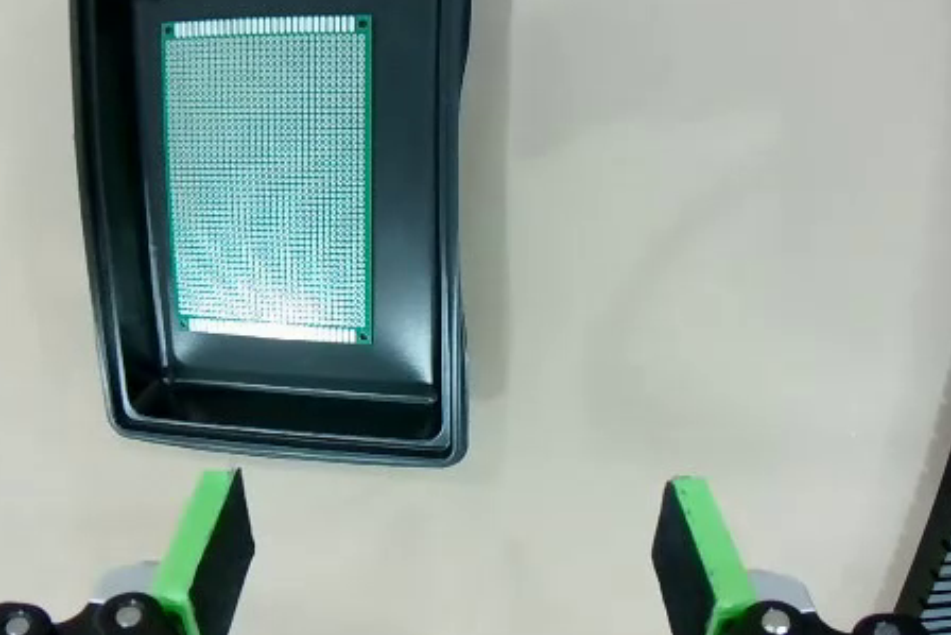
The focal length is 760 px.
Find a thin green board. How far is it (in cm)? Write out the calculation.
Pixel: (264, 94)
Edge pixels: (267, 18), (267, 336)
Span in pixels = 336 - 18 = 318 px
Actual span ≈ 12.0 cm
Distance from the camera = focal length · actual span / span in pixels = 760 · 12.0 / 318 = 28.7 cm
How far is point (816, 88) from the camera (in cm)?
23.5
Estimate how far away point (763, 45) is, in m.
0.234
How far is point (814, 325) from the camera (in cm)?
25.8
